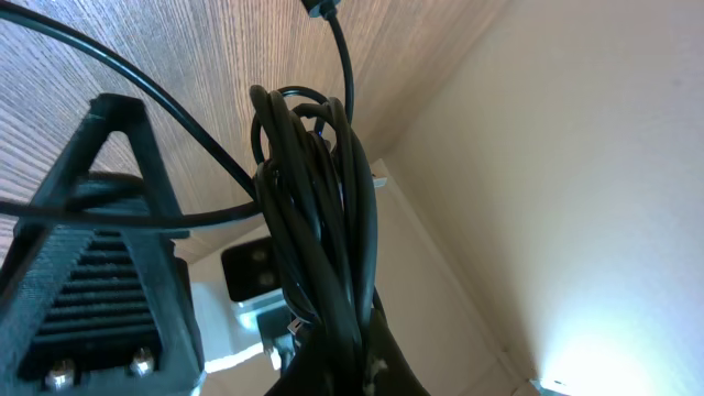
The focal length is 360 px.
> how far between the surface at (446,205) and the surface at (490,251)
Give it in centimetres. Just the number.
14.6
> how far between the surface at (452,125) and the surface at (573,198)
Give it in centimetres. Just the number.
25.5
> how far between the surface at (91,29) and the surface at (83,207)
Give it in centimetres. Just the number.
13.6
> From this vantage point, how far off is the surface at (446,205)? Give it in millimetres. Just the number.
863
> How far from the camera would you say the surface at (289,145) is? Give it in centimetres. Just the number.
8.7
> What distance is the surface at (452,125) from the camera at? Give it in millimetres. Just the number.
703
